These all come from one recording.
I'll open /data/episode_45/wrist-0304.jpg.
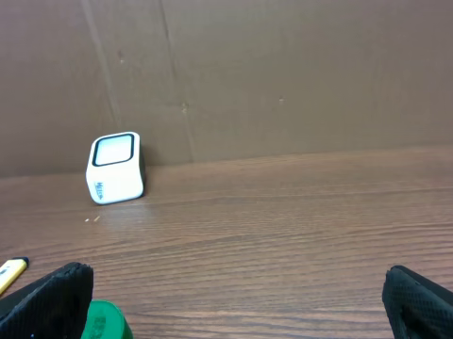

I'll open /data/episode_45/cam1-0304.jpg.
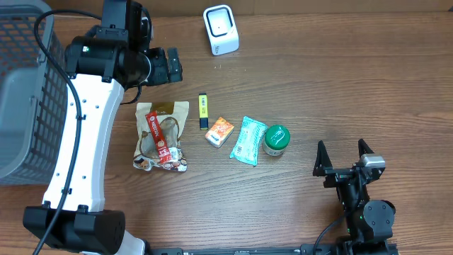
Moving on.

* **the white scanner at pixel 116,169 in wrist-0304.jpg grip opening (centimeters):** 9.4
